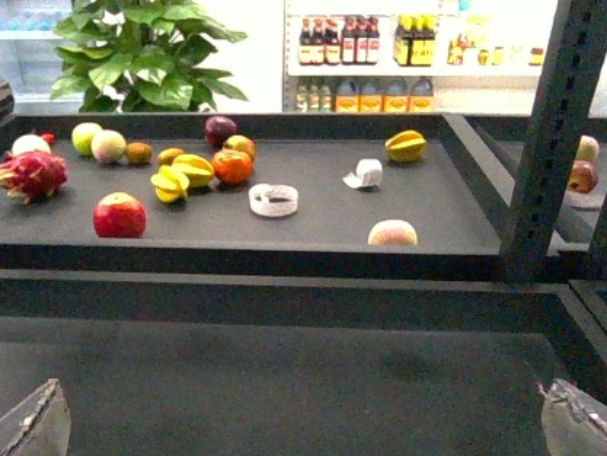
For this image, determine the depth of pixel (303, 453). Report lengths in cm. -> Close to 61.6 centimetres.
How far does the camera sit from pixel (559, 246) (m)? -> Its depth is about 0.908 metres.
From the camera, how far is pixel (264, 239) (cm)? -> Roughly 103.5 centimetres from the viewpoint.
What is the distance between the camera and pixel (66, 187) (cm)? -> It's about 120.4 centimetres away.
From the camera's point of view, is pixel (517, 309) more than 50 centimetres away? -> Yes.
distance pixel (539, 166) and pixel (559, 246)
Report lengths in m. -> Just about 0.195 metres.
